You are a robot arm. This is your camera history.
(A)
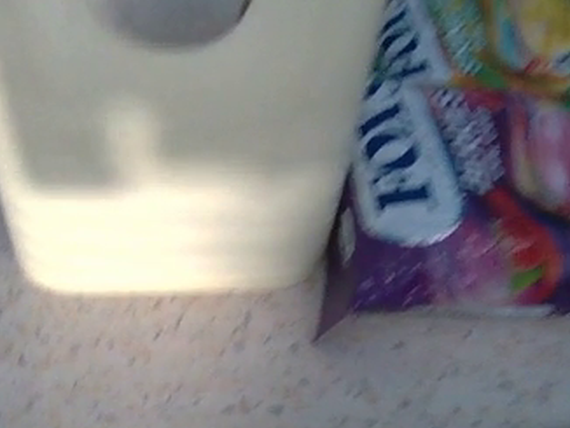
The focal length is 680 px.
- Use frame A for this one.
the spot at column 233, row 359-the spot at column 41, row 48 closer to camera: The spot at column 41, row 48
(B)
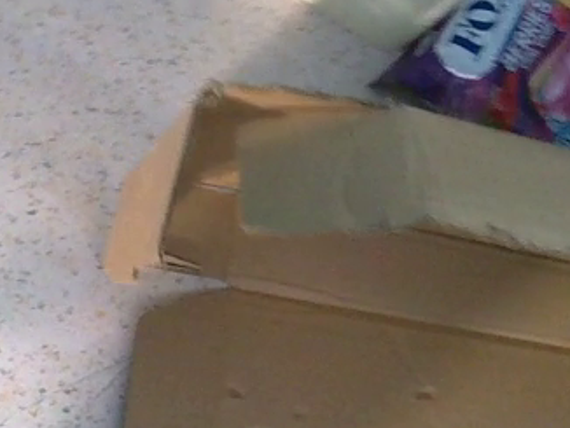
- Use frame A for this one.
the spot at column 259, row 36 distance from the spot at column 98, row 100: 4.7 cm
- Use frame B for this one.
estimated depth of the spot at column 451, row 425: 37.5 cm
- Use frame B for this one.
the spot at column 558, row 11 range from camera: 43.3 cm
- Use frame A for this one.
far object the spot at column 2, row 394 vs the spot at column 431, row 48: The spot at column 431, row 48
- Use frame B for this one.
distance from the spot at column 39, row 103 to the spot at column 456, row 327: 25.9 cm
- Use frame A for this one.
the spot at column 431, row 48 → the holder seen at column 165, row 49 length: 21.1 cm
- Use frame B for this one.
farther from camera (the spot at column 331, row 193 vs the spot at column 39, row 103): The spot at column 39, row 103
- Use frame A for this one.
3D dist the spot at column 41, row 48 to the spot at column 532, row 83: 24.9 cm
